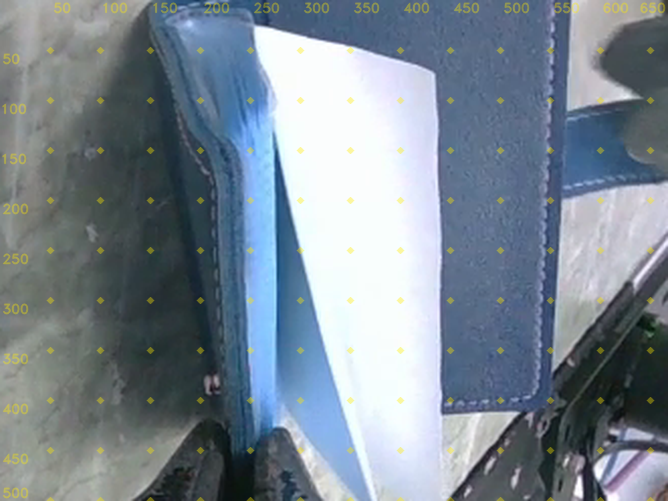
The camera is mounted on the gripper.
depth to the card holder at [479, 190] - 176mm
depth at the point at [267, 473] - 114mm
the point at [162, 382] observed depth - 195mm
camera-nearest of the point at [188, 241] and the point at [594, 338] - The point at [188, 241]
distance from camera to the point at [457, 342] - 192mm
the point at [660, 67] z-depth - 234mm
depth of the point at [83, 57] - 158mm
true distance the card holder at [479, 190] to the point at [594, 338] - 316mm
